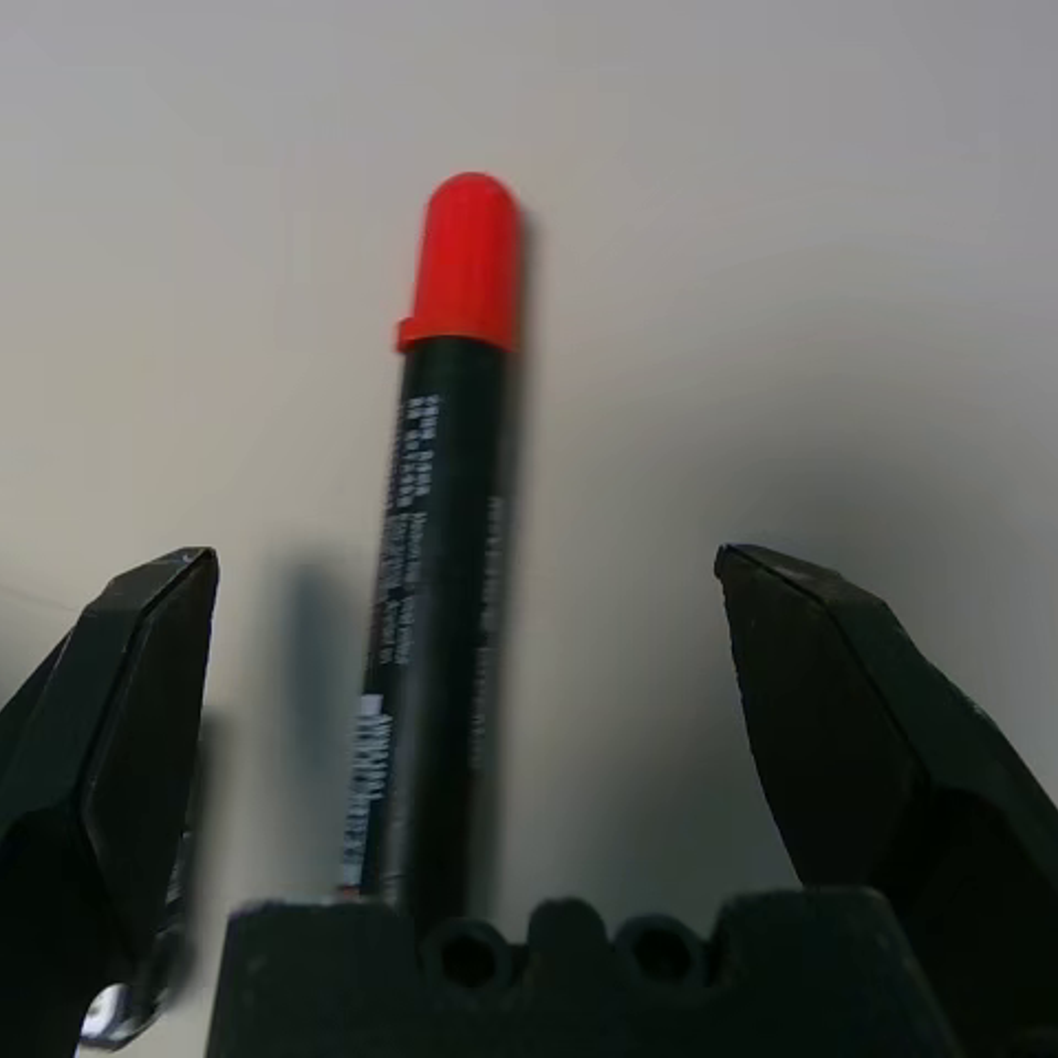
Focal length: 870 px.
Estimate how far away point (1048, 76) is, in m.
0.145
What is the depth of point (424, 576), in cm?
11.9
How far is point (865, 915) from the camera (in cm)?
6.1
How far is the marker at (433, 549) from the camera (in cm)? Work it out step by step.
Actual span ~ 1.7 cm
Opposite edges: (381, 544), (500, 557)
Span in pixels = sqrt((500 - 381)**2 + (557 - 544)**2) = 120 px
Depth = focal length * actual span / span in pixels = 870 * 1.7 / 120 = 12.3 cm
